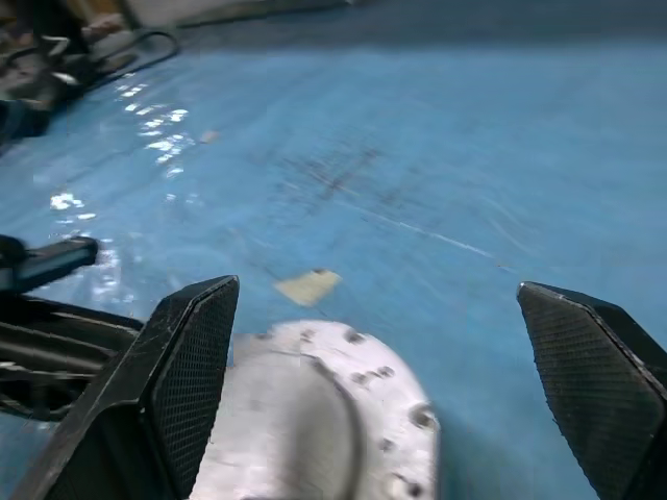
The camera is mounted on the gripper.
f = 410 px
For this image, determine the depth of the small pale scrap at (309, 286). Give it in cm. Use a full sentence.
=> Along the camera's viewing axis, the small pale scrap at (309, 286) is 20.8 cm out.
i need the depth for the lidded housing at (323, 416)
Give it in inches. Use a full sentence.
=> The range from the camera to the lidded housing at (323, 416) is 4.6 in.
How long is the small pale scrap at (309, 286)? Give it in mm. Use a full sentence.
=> At its longest, the small pale scrap at (309, 286) measures roughly 30 mm.
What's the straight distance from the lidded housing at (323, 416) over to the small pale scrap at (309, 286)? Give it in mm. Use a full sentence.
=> Between the lidded housing at (323, 416) and the small pale scrap at (309, 286), the distance is 95 mm.
